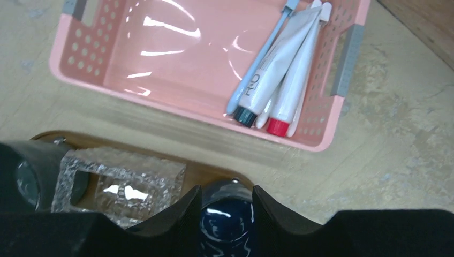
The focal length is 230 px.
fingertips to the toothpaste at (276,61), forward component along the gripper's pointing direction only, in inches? Looks like 7.3 inches.
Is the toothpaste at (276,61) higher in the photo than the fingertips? Yes.
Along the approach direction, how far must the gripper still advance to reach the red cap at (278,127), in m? I'd say 0.138 metres.
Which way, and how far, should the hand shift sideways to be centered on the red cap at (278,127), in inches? 2.5 inches to the right to line up with the red cap at (278,127).
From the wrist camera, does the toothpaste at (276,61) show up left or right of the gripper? Right for the toothpaste at (276,61).
